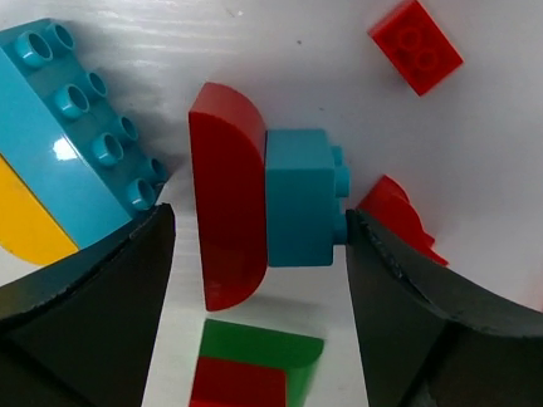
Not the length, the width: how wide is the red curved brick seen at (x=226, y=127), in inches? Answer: Approximately 0.8 in
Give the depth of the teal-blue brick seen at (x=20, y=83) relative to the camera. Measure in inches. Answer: Approximately 4.7 in
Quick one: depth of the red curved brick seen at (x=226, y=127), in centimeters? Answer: Approximately 12.9 cm
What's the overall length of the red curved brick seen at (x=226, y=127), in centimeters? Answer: Approximately 6.6 cm
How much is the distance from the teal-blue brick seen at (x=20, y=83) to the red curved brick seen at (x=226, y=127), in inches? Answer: Approximately 2.0 in
